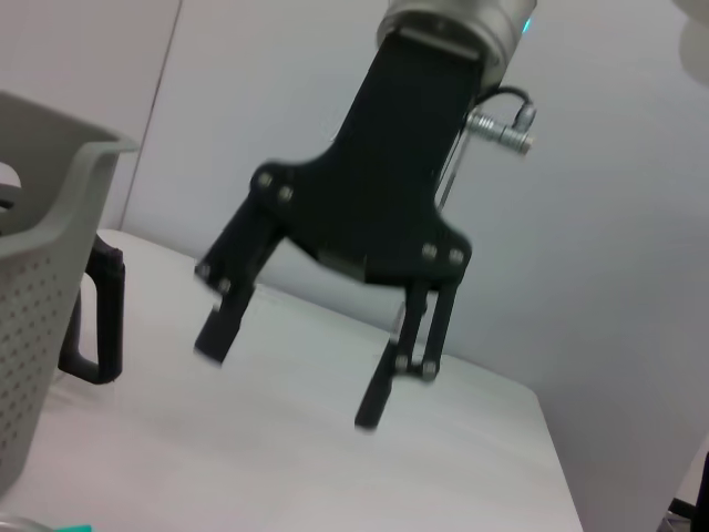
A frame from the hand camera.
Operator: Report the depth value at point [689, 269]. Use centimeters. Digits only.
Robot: 78
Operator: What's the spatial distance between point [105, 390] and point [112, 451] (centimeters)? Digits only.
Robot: 7
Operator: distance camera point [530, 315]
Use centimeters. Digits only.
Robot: 83
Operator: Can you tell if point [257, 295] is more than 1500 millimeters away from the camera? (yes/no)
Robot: No
